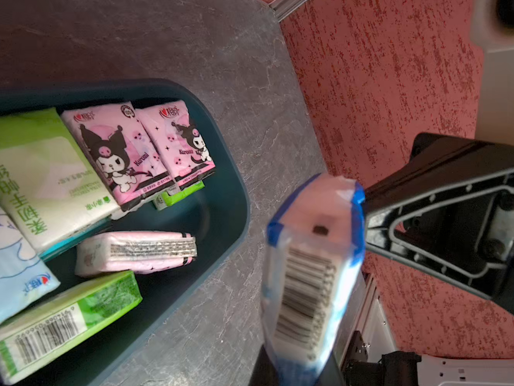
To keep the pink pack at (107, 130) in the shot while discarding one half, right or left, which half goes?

right

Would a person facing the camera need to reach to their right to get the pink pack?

yes

